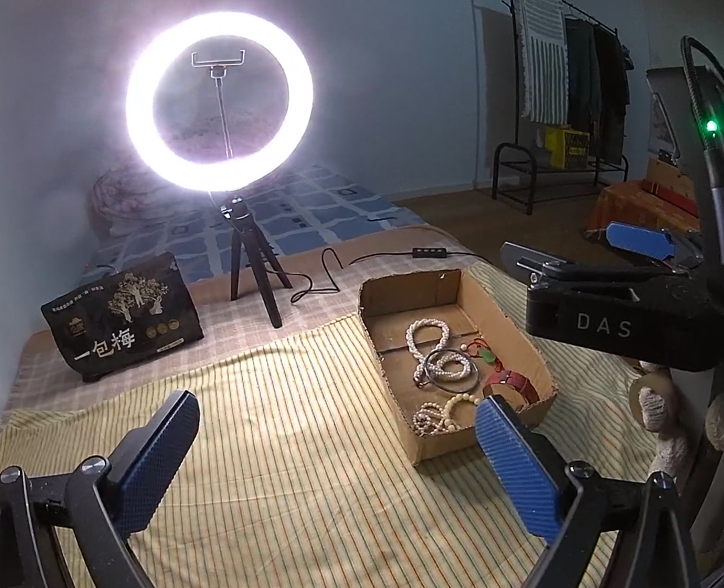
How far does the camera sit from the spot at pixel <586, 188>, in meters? 2.342 m
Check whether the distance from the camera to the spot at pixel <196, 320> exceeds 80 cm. no
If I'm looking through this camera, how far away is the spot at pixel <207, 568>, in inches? 8.2 in
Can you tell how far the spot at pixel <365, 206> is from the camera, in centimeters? 102.8 cm
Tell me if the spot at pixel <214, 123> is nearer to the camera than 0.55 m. yes
